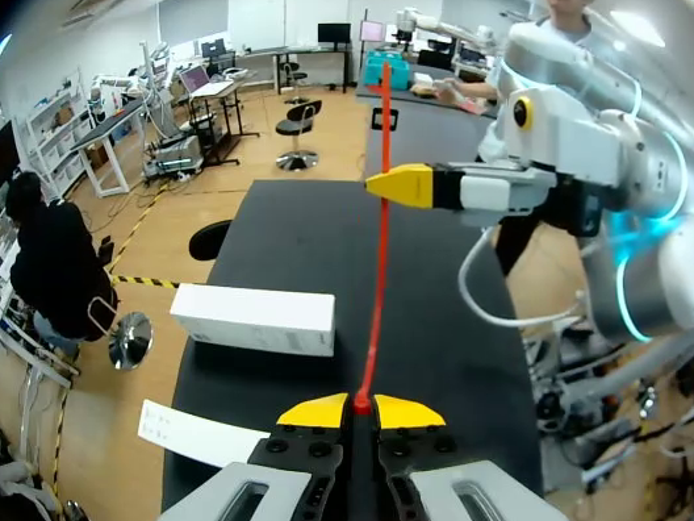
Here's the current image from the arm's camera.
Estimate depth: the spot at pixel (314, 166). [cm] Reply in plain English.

About 237.5 cm.

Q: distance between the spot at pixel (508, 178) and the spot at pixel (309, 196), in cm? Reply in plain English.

That's roughly 66.5 cm.

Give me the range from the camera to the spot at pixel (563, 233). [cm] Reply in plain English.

Looks like 193.8 cm.

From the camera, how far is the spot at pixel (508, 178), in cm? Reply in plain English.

I'd estimate 14.8 cm.

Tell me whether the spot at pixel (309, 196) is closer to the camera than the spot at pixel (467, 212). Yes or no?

no

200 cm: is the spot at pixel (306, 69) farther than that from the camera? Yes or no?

yes

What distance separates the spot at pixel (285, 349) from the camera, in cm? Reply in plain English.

Roughly 45.8 cm from the viewpoint.

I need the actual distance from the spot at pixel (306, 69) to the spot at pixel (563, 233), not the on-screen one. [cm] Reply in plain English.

Around 432.5 cm, point to point.

